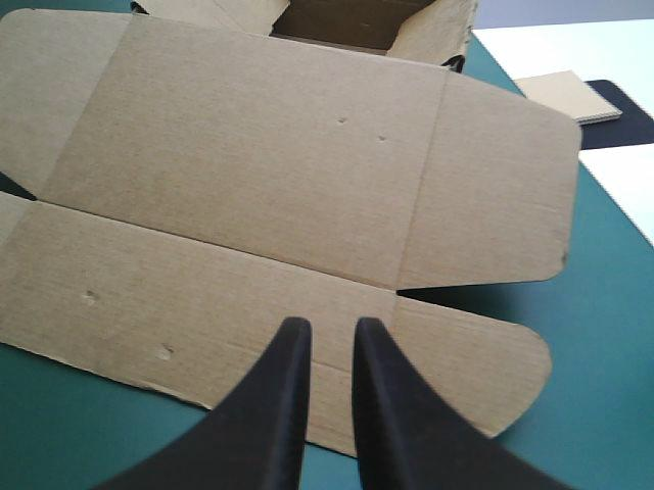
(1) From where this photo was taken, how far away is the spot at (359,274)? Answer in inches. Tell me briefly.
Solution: The spot at (359,274) is at a depth of 13.2 inches.
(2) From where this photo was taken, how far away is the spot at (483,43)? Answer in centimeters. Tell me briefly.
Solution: The spot at (483,43) sits 62.9 centimeters from the camera.
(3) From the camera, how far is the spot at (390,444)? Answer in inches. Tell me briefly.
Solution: The spot at (390,444) sits 2.8 inches from the camera.
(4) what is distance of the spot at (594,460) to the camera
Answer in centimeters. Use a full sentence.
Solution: The camera is separated from the spot at (594,460) by 28.6 centimeters.
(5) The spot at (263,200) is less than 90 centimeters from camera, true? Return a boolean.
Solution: True
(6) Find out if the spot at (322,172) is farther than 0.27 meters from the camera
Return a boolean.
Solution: True
